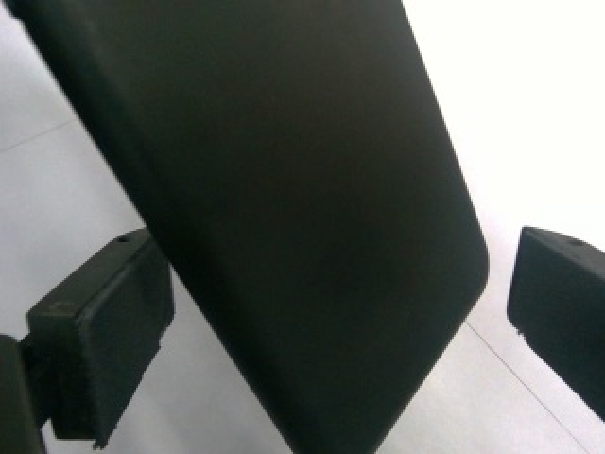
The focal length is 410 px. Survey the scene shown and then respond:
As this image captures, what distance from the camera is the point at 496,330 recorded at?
19.5cm

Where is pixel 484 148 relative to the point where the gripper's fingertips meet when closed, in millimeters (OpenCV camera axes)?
(103, -54, 138)

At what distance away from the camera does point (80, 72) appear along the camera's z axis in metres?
0.060

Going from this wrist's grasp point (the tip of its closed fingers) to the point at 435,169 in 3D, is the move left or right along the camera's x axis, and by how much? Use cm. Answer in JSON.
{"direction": "right", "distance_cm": 1.9}

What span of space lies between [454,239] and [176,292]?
148 millimetres

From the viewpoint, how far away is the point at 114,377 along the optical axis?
0.283 ft

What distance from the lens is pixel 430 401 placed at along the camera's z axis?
17.8cm

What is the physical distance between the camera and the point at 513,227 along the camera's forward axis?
0.732ft

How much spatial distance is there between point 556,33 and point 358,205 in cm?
33.0

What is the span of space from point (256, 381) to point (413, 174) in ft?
0.157

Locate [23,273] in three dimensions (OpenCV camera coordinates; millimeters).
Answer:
(-138, 23, 201)

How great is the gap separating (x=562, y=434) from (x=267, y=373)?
17.3cm

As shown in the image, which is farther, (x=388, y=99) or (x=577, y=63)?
(x=577, y=63)

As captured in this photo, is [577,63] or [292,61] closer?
[292,61]

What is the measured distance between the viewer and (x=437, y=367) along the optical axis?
0.186m

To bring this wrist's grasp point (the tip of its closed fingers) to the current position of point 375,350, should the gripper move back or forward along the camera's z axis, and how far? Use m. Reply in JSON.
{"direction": "back", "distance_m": 0.038}

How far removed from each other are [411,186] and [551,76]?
271 mm

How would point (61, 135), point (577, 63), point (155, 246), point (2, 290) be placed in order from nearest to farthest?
point (155, 246), point (2, 290), point (61, 135), point (577, 63)

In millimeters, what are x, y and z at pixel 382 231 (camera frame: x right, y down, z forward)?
(15, 1, 76)

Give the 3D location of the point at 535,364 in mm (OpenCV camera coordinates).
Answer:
(107, 63, 188)

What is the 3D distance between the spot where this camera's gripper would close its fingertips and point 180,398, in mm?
111

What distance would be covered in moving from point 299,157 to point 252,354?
0.032 meters

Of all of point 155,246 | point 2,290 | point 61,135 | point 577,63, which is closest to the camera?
point 155,246

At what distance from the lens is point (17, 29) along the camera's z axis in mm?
289

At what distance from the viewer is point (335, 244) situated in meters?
0.070

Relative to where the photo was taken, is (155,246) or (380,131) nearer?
(380,131)

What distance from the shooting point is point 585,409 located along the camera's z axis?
0.586 feet
